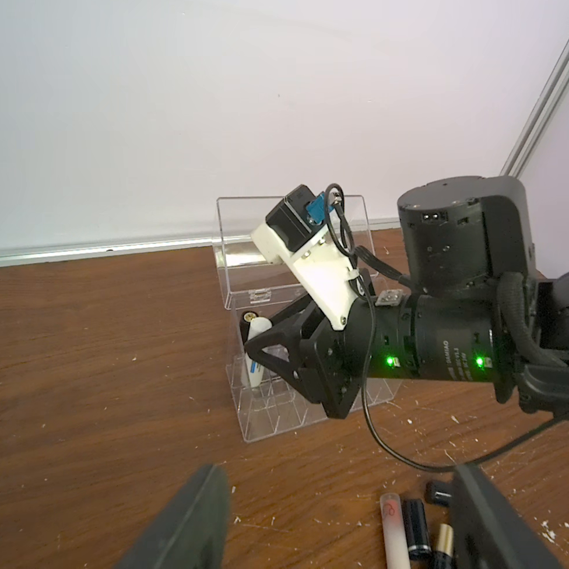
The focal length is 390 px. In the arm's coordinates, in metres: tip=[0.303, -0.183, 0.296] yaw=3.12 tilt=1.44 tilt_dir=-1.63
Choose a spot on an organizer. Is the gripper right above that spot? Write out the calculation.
Organizer: pixel (277, 418)
Where the gripper would land: below the picture
Offset right in the picture ≈ 0.006 m
Offset up in the picture ≈ 0.193 m
Picture right, in the arm's axes = (cos(yaw), sin(yaw)) = (cos(3.12), sin(3.12)) = (-1.000, 0.022)
Picture up, in the arm's axes = (-sin(yaw), cos(yaw)) = (-0.022, -1.000)
Move = offset right · picture right + offset up · picture up = 0.006 · (-1.000, 0.022) + 0.193 · (-0.022, -1.000) = (-0.010, -0.193) m
Target = tip + move = (0.303, -0.183) + (-0.010, -0.193) = (0.293, -0.376) m
Distance to move = √((-0.010)² + (-0.193)²) = 0.193 m
Lined up (within 0.02 m)? 0.193 ≥ 0.02, so no
